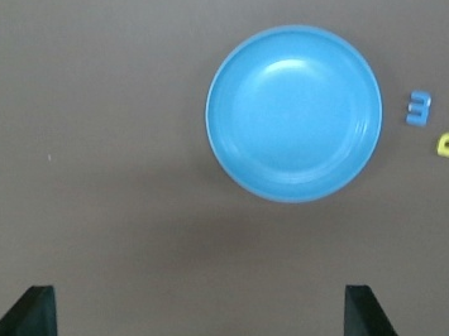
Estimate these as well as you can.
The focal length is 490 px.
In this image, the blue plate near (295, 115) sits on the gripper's right.
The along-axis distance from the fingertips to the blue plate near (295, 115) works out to 40.6 centimeters.
